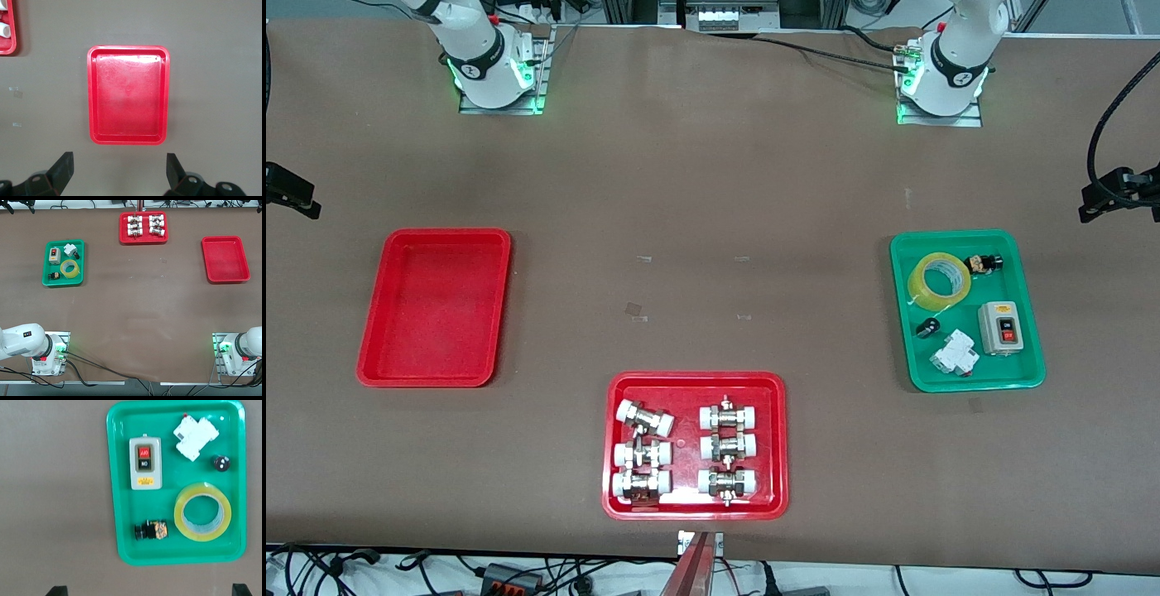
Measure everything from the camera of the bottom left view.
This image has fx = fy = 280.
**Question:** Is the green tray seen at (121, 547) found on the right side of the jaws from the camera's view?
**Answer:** nope

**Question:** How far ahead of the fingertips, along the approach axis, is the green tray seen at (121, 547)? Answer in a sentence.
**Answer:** The forward offset of the green tray seen at (121, 547) from the gripper's fingertips along the tool axis is 39.9 cm.

